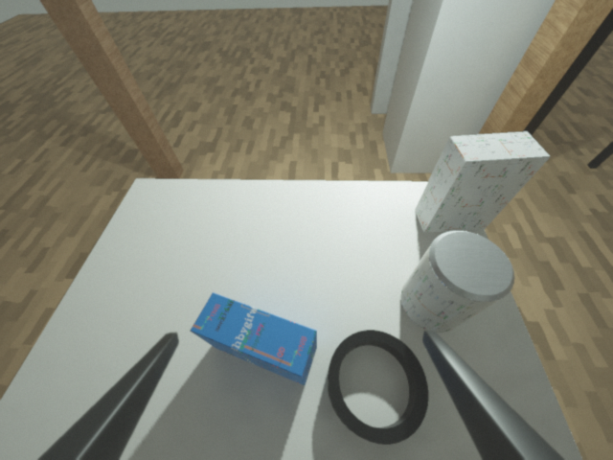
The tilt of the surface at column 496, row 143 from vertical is 90 degrees.
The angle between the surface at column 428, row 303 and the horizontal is 90 degrees.
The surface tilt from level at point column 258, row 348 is 0 degrees.
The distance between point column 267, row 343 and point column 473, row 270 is 196 mm.
